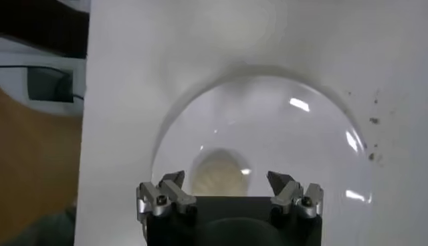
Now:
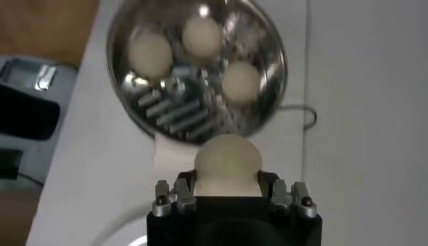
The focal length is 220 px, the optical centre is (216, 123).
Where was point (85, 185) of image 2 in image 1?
[141, 48]
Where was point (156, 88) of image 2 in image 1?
out of view
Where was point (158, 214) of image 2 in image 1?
on the gripper
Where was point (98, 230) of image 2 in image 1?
[168, 108]
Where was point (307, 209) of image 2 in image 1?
on the gripper
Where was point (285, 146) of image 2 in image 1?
out of view
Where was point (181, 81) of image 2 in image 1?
out of view
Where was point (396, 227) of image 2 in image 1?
out of view
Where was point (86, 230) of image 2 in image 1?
[152, 108]
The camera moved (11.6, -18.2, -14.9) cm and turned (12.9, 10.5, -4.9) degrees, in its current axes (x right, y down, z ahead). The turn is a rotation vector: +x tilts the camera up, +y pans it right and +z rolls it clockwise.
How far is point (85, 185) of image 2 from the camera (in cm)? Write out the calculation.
Same point in image 1: (141, 48)
Lens distortion: small
Without the rotation = (141, 48) rotated by (-12.9, -10.5, 4.9) degrees = (103, 89)
Disparity in y = 89 - 185 = -96 px
Pixels from centre = 89 - 123 = -34 px
Depth = (focal length * move down - pixels from centre * move ahead) / disparity = (220 * (-18.2) - (-34) * (-14.9)) / (-96) = (-4004 - 506.6) / (-96) = -4510.6 / (-96) = 47.0 cm
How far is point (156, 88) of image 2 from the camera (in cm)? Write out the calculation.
Same point in image 1: out of view, so can't triangulate
Estimated depth: about 39.7 cm
